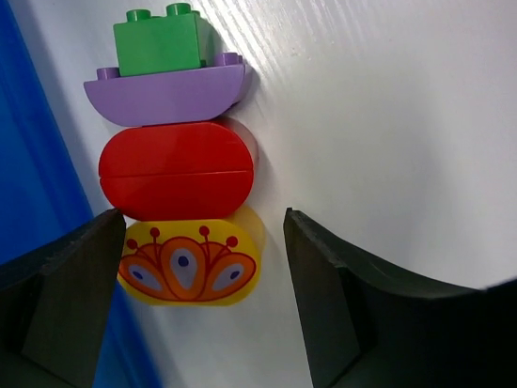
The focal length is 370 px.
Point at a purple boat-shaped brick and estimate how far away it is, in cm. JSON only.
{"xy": [195, 94], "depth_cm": 13.6}
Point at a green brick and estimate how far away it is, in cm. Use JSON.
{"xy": [154, 44], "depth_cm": 13.4}
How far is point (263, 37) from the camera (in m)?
0.155
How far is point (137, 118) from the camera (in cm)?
14.2
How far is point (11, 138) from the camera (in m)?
0.152
